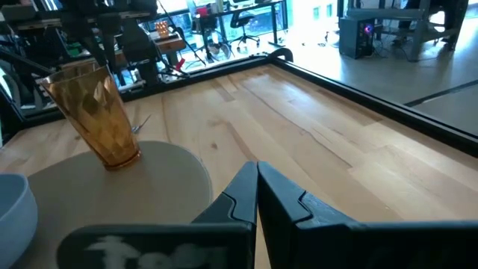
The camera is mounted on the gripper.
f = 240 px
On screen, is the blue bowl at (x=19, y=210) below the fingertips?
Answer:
Yes.
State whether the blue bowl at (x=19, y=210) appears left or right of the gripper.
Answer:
In the photo, the blue bowl at (x=19, y=210) is found to the left of the gripper.
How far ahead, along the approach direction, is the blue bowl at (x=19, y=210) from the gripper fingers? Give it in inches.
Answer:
In the gripper's forward direction, the gap from the tips to the blue bowl at (x=19, y=210) measures 4.1 inches.
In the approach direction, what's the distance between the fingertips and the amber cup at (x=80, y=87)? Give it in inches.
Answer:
The amber cup at (x=80, y=87) lies ahead of the gripper tips, along the gripper axis, by 8.5 inches.
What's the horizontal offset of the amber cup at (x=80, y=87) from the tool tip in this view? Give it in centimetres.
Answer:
The arm's lateral step to align the jaws with the amber cup at (x=80, y=87) is 21.3 centimetres to the left.
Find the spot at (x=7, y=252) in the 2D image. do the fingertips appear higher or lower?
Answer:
In the 2D image, the fingertips appear higher than the spot at (x=7, y=252).
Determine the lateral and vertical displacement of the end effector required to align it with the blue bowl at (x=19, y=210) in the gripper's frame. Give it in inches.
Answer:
The alignment correction needed for the blue bowl at (x=19, y=210) in the gripper's frame is 9.1 inches to the left and 4.0 inches down.
